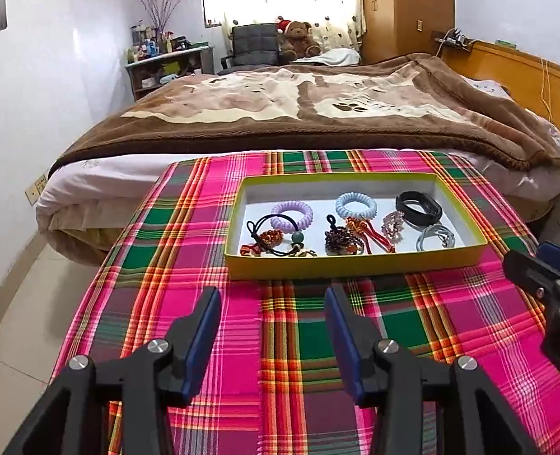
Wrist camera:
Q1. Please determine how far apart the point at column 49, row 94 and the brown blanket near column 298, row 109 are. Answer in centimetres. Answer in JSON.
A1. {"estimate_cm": 145}

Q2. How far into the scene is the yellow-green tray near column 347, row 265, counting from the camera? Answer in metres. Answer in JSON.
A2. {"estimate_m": 0.25}

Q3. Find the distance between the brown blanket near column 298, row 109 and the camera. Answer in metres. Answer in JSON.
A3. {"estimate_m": 0.87}

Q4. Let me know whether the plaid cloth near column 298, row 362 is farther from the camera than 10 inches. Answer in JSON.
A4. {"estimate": false}

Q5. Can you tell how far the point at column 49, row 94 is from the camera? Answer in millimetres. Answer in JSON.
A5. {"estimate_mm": 1048}

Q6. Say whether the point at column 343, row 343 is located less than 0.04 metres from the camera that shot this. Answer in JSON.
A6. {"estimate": false}

